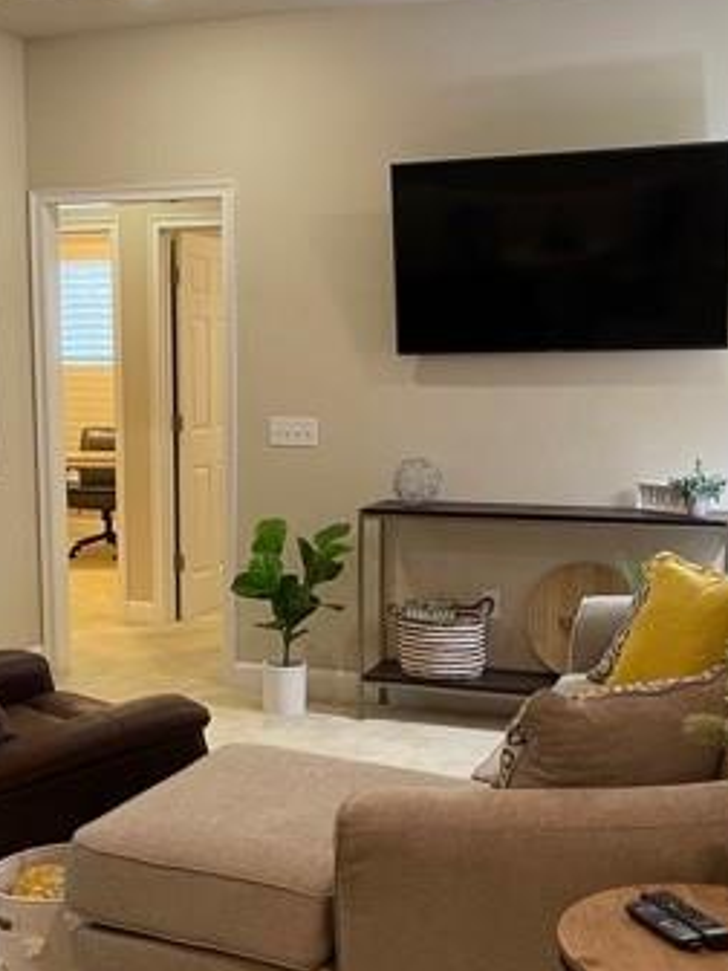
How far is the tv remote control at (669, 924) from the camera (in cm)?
194.2
